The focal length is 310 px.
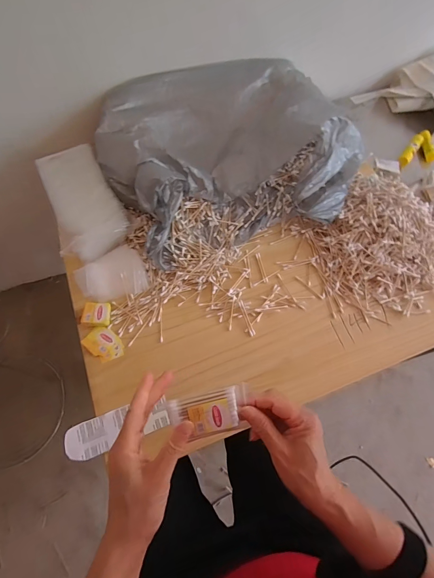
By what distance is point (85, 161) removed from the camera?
66.3 centimetres

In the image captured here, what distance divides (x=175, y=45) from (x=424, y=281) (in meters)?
1.48

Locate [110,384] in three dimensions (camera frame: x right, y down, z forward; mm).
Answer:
(-193, 173, 559)

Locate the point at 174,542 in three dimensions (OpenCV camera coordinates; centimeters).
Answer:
(-7.1, 42.7, 51.8)

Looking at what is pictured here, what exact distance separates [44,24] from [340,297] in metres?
1.42

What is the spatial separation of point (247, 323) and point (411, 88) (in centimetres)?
87.4

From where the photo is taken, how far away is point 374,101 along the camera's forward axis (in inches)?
36.67

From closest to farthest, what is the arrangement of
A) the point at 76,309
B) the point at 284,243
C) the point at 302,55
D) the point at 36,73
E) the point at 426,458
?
1. the point at 76,309
2. the point at 284,243
3. the point at 426,458
4. the point at 36,73
5. the point at 302,55

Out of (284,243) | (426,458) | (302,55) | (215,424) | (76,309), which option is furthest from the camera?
(302,55)

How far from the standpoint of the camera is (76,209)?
2.017 feet

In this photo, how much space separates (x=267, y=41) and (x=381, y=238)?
1.25 m

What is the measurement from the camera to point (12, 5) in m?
1.02

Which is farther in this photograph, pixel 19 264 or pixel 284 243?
pixel 19 264

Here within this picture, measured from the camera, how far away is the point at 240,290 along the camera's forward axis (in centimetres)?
62.8

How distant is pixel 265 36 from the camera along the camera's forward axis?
4.527 ft

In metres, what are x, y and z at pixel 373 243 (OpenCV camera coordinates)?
(0.320, -0.093, 0.639)

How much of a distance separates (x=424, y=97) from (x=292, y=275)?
70.4cm

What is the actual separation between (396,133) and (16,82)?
1.27 m

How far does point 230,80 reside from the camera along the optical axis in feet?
2.42

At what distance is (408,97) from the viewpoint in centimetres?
89.4

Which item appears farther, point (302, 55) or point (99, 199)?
point (302, 55)

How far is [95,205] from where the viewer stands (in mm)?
627

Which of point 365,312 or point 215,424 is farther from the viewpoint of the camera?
point 365,312
